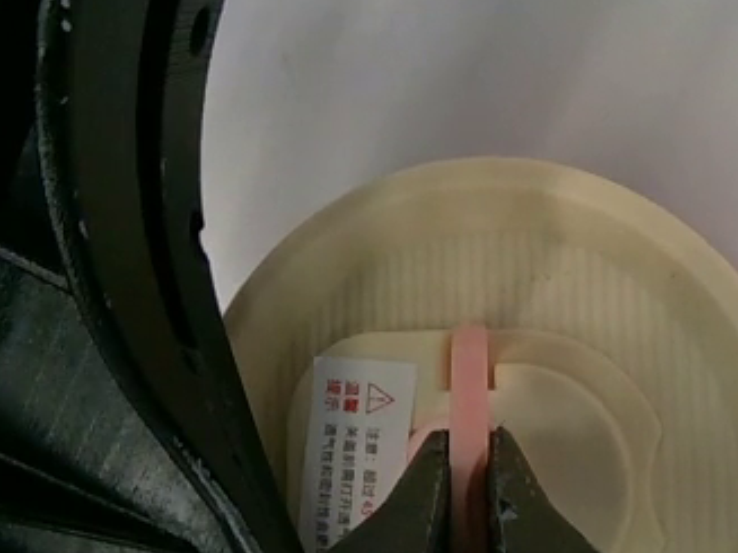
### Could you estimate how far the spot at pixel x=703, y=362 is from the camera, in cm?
Around 14.3 cm.

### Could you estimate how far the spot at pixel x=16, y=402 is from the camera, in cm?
Around 13.4 cm.

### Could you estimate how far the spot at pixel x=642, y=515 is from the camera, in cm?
Around 14.2 cm.

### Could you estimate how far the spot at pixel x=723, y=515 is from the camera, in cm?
Around 13.7 cm.

